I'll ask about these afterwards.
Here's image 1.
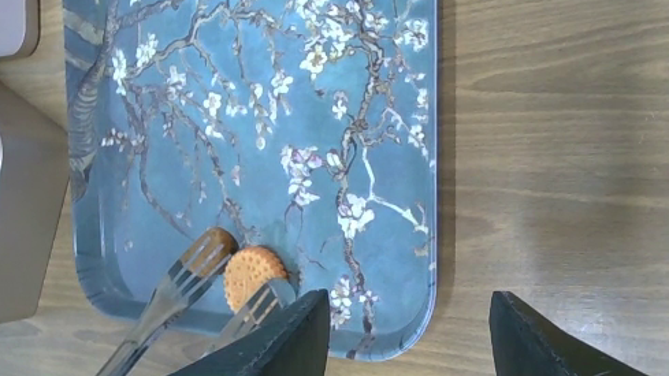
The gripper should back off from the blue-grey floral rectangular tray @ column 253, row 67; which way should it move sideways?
right

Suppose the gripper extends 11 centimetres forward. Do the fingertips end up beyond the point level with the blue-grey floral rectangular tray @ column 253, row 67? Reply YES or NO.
NO

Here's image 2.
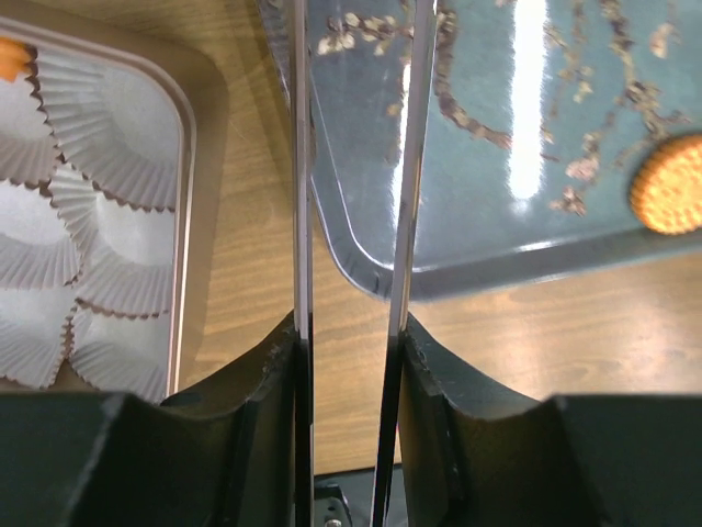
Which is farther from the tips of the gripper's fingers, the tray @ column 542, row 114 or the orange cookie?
orange cookie

